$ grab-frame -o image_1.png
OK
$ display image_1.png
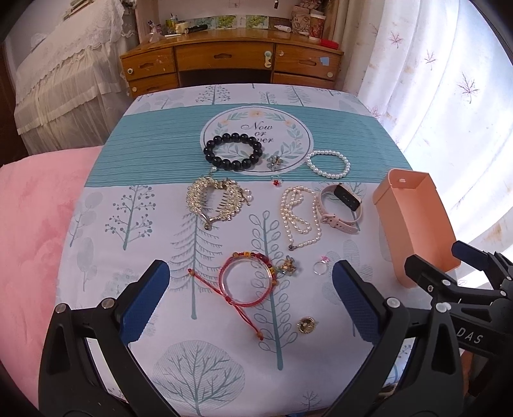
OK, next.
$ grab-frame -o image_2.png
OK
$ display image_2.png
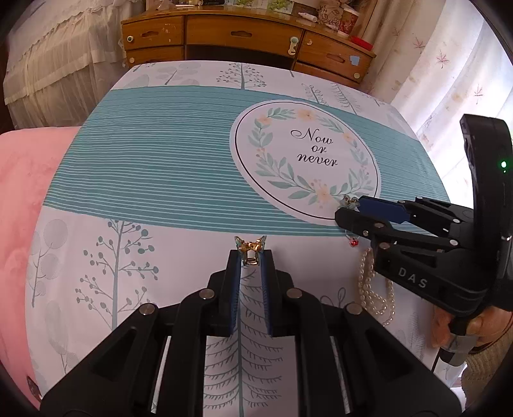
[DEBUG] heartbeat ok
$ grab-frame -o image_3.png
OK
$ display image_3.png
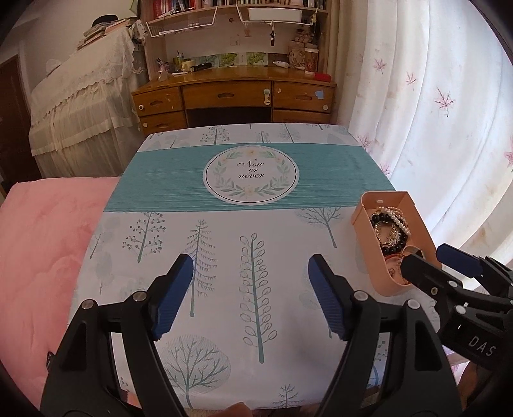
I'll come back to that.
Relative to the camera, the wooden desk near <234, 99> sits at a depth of 96.6 centimetres.
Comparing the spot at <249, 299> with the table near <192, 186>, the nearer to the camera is the spot at <249, 299>.
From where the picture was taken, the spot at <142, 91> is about 90.5 centimetres away.
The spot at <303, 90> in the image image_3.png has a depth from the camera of 89.2 centimetres.
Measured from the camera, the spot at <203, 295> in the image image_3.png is 23.8 centimetres away.
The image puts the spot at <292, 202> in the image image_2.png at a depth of 18.3 centimetres.
